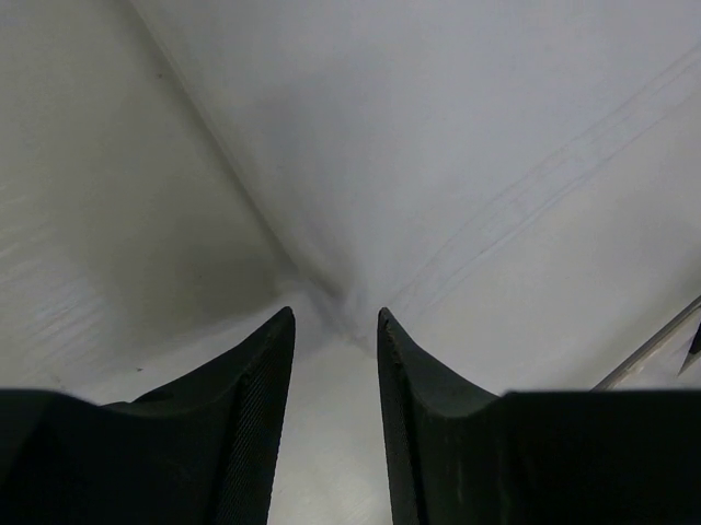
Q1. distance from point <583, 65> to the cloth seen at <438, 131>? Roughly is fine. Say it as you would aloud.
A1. Eight centimetres

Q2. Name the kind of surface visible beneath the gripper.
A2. A smooth, pale surface

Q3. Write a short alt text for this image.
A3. A black robot gripper reaches toward the corner of a white cloth on a pale surface.

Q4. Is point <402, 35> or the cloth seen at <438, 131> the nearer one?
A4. Point <402, 35>

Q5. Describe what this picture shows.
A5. Two dark gripper fingers are poised over a white cloth with a hem-like band, lying on a pale, slightly shiny surface, with part of a thin edge and a dark pointed shape visible at the right.

